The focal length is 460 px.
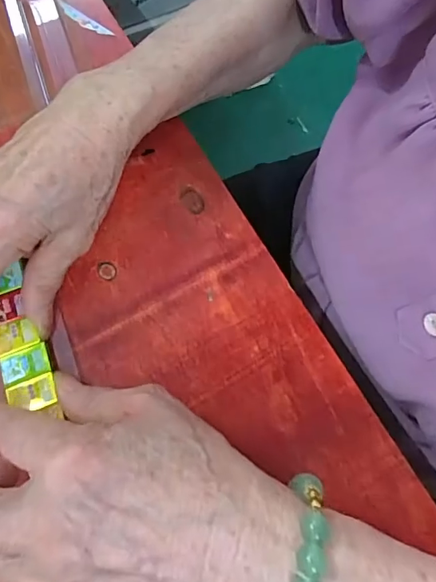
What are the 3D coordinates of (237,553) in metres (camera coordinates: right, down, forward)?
(0.004, 0.088, 0.185)

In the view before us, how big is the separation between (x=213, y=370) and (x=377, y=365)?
0.109m

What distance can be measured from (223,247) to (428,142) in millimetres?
127

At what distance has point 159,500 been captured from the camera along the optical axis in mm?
186

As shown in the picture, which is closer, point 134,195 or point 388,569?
point 388,569

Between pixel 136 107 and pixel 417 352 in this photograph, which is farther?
pixel 417 352

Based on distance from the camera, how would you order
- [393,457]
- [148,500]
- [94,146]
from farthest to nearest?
[393,457], [94,146], [148,500]

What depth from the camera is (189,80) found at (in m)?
0.248

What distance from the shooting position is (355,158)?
29.3cm

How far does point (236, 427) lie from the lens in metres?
0.270

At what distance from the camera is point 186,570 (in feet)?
0.609

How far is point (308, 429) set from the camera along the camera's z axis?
0.890ft

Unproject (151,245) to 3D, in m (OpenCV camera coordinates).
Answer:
(-0.043, -0.031, 0.286)

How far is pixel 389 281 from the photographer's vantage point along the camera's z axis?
30.2 centimetres

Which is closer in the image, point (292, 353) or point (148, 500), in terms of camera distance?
point (148, 500)

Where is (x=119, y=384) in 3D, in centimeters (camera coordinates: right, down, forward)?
(-5.6, 4.8, 26.3)

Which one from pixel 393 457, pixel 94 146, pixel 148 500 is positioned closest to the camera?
pixel 148 500

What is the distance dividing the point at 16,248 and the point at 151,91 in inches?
4.31

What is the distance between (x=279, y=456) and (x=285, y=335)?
6.2 centimetres

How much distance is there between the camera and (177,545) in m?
0.185

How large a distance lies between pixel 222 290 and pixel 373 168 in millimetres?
118

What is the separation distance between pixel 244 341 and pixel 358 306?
88 mm

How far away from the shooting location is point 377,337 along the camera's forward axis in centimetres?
31.4
